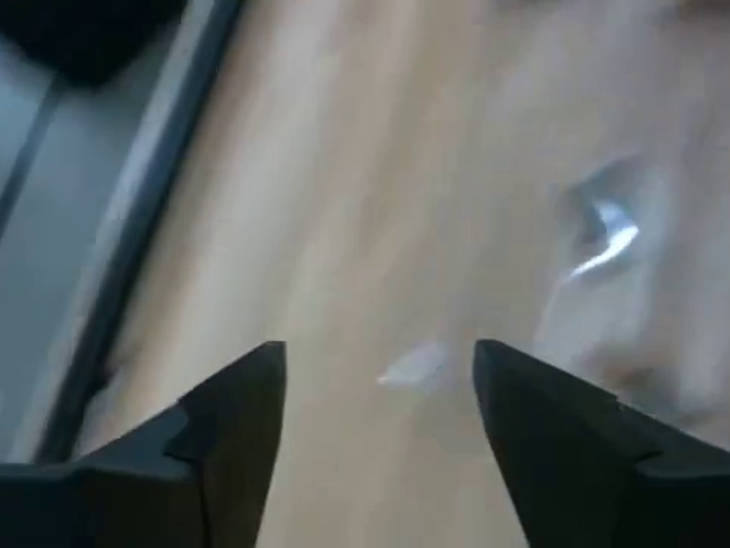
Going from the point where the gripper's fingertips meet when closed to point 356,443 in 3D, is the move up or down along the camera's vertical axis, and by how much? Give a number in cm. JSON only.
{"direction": "down", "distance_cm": 6.9}

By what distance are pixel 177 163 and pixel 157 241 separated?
51mm

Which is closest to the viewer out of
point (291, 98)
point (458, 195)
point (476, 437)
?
point (476, 437)

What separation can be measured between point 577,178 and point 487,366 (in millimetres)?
190

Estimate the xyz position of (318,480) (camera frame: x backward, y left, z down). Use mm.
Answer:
(-257, 25, 109)

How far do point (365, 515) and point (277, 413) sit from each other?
7.14 inches

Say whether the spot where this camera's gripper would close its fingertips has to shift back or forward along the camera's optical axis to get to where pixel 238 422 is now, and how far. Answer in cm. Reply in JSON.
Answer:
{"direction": "back", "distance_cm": 4.1}

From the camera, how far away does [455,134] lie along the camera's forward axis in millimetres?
277

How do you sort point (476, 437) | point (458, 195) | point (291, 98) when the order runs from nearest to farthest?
point (476, 437), point (458, 195), point (291, 98)

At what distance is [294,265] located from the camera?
286mm

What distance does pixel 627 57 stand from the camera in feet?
0.86

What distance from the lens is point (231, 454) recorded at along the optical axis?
0.07 metres

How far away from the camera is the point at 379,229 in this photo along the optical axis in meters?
0.28

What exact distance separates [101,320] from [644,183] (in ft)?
1.03

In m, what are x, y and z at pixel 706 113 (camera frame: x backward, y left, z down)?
(-0.248, -0.167, -0.079)

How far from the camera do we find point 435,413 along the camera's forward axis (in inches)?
9.84

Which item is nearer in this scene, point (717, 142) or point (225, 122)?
point (717, 142)

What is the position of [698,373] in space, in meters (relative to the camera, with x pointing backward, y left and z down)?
(-0.226, -0.149, 0.045)

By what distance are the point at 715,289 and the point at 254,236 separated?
0.24 m

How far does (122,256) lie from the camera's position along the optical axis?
0.30 meters

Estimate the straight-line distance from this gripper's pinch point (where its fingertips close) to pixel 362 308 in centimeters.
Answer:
16.1

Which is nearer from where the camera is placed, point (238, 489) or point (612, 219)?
point (238, 489)

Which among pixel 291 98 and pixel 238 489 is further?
pixel 291 98

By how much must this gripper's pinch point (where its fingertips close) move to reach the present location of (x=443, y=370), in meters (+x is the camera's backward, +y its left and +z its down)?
(-0.143, -0.035, 0.029)

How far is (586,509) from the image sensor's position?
0.226 ft

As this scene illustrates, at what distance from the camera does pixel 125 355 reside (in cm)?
30.1

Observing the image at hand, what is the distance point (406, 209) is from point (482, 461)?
0.14 meters
